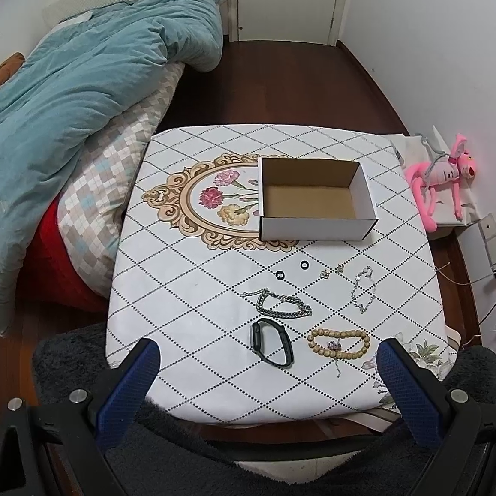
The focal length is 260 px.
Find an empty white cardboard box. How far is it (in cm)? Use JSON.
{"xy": [316, 199], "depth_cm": 45.9}
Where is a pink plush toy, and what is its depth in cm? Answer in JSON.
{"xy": [443, 178], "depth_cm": 77.0}
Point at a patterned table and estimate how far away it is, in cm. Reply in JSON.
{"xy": [200, 315], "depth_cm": 37.4}
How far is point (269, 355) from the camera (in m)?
0.357
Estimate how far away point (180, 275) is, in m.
0.395
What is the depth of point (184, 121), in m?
1.166
